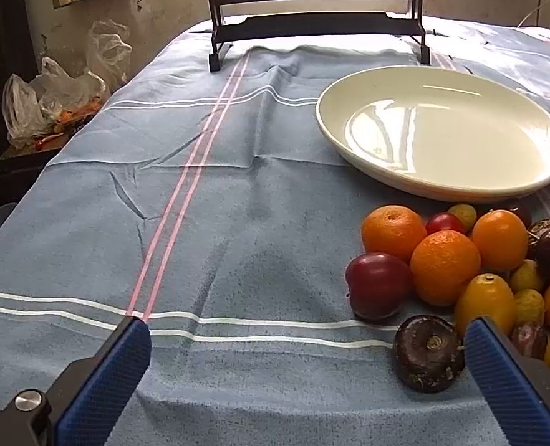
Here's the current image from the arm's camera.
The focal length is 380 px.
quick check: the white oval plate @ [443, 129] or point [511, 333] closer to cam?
point [511, 333]

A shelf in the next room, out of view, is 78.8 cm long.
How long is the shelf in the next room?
78.8 cm

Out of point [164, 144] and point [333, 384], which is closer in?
point [333, 384]

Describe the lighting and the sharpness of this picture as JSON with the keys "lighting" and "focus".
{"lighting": "daylight, with very bright patches at the top right and shine on the glossy surfaces", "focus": "mostly clear"}

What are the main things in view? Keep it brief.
Fruits, a plate, a cloth, a dark stand, plastic bags, gripper fingers

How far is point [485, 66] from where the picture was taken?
approximately 20.7in

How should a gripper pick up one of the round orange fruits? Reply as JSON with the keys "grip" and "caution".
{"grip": "close gently around opposite sides of the fruit", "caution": "avoid squeezing hard or knocking the pieces next to it"}

